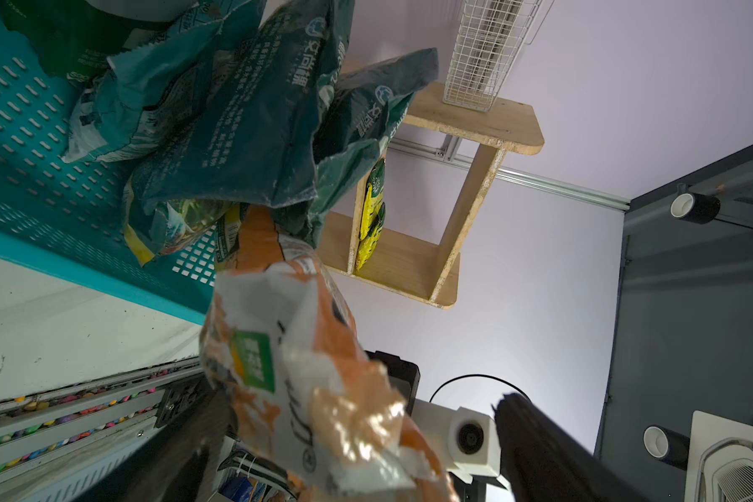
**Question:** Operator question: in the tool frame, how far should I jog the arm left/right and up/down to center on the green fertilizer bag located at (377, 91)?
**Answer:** 0.9 cm right / 9.0 cm up.

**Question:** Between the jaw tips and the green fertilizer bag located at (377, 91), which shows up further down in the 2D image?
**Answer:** The jaw tips.

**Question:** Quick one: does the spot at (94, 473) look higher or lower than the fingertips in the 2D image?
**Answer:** Lower.

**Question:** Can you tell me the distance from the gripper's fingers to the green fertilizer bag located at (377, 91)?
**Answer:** 22.2 cm.

